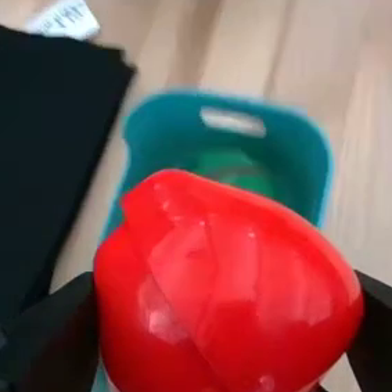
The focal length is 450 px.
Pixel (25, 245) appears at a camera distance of 24.8 centimetres.
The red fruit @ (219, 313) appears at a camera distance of 7.3 centimetres.
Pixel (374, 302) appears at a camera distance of 8.8 centimetres.
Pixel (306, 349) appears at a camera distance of 7.5 centimetres.
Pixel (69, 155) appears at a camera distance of 26.8 centimetres.
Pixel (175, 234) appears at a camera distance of 8.1 centimetres.
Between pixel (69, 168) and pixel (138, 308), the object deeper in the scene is pixel (69, 168).
